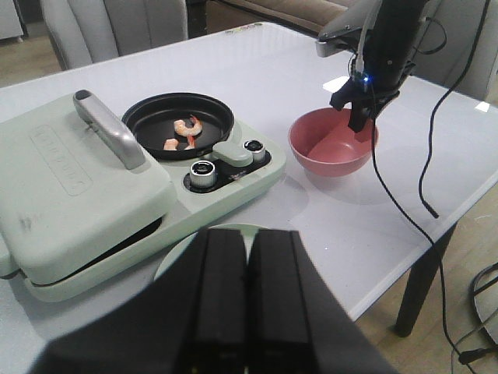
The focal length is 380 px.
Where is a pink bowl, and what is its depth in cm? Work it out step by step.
Position in the image: (325, 146)
Endpoints: (289, 140), (371, 144)
Span in pixels = sqrt((371 - 289)^2 + (144 - 140)^2) = 82 px
True span ≈ 13.0 cm
Depth = focal length * true span / span in pixels = 380 * 13.0 / 82 = 60.2 cm
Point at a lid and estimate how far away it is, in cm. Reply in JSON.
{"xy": [73, 200], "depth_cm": 39.5}
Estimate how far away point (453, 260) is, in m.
1.517
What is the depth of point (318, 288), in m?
0.084
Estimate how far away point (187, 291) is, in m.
0.080
